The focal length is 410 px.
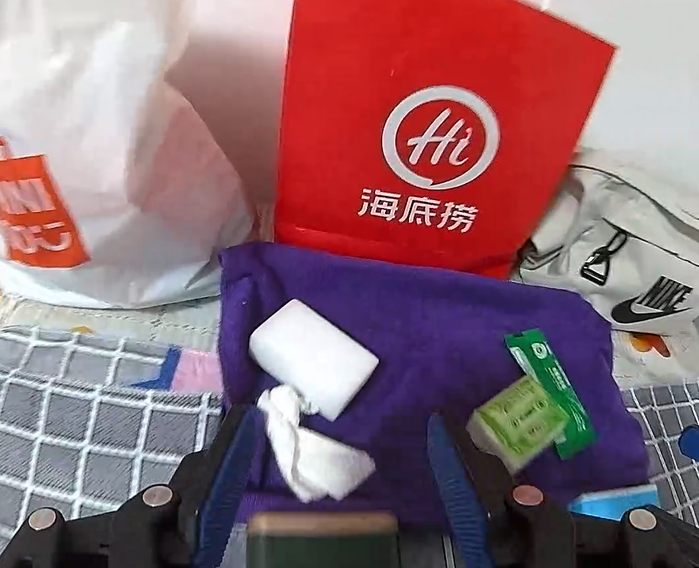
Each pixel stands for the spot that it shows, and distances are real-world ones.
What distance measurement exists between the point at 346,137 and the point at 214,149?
0.095m

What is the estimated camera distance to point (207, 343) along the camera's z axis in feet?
0.999

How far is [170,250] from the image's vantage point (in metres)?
0.266

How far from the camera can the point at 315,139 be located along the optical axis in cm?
27.6

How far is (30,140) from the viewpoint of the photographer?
0.520 feet

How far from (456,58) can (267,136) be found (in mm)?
203

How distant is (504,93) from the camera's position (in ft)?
0.804

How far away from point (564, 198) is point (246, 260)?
0.304 meters

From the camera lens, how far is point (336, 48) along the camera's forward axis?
0.227 meters

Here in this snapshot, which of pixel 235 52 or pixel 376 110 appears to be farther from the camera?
pixel 235 52

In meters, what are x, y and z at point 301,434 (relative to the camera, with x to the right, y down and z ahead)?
(-0.031, 0.096, 0.248)

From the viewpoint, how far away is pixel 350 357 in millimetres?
281

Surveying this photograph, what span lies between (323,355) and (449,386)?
0.110 meters

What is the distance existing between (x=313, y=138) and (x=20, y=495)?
33.0 cm

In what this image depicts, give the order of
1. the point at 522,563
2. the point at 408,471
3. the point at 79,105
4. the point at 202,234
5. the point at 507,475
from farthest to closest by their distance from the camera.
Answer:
the point at 202,234
the point at 408,471
the point at 79,105
the point at 507,475
the point at 522,563

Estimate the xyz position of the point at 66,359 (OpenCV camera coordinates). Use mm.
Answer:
(-221, 55, 260)

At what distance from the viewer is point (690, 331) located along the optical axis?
0.464 metres

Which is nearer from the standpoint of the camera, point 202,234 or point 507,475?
point 507,475

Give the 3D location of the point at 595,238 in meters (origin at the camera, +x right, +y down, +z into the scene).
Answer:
(0.245, -0.049, 0.353)

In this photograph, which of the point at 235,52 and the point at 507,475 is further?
the point at 235,52

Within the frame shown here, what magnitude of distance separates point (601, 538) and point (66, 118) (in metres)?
0.261

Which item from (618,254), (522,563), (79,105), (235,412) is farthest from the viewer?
(618,254)

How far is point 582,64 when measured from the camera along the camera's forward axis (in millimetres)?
225
